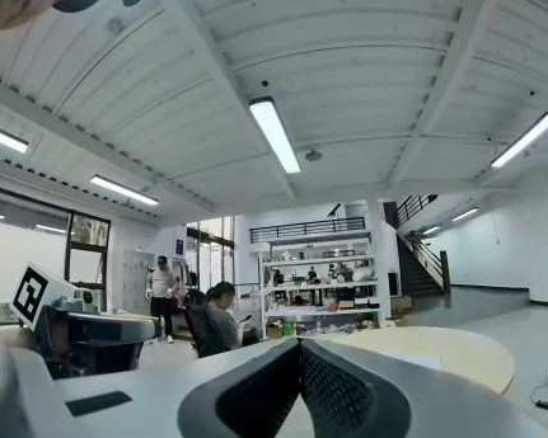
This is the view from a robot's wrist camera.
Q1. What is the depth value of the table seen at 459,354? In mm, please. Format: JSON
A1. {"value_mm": 482}

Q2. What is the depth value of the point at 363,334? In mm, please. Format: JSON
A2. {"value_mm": 1071}

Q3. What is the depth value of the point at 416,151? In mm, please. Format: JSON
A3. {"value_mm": 2179}

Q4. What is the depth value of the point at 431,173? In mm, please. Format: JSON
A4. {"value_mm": 2975}

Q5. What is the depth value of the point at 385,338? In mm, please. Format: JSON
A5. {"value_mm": 918}

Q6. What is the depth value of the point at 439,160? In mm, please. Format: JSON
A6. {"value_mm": 2553}

